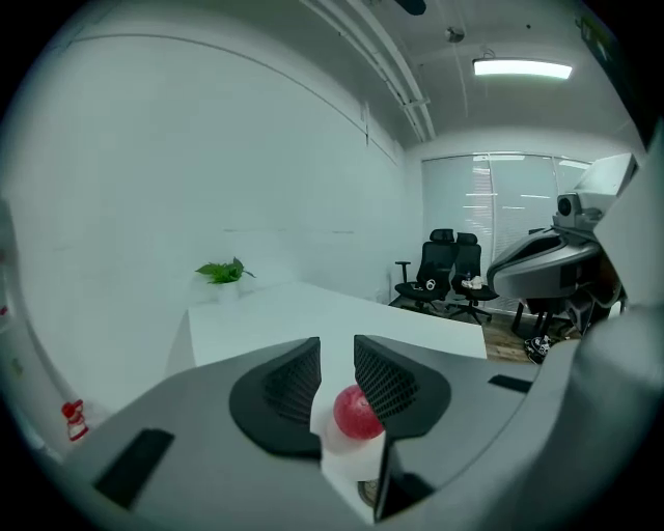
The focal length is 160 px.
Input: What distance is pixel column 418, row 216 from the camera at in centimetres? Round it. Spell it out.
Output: Two hundred nineteen centimetres.
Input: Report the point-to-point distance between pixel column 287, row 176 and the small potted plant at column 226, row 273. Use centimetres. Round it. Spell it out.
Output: Sixty centimetres.
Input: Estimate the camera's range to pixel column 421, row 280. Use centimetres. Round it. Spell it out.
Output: One hundred eighty-three centimetres.
